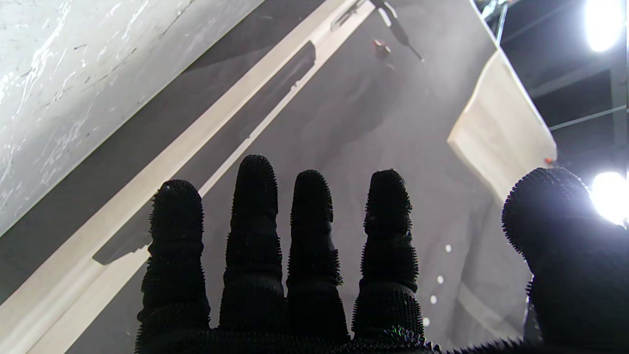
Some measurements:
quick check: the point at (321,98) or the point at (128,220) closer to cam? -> the point at (128,220)
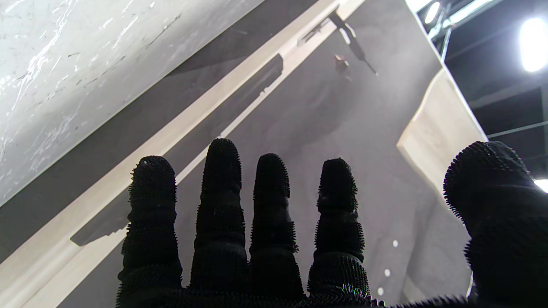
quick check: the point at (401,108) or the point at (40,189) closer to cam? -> the point at (40,189)
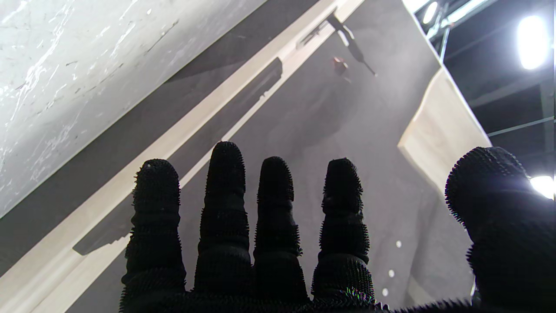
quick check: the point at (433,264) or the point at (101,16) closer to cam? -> the point at (101,16)
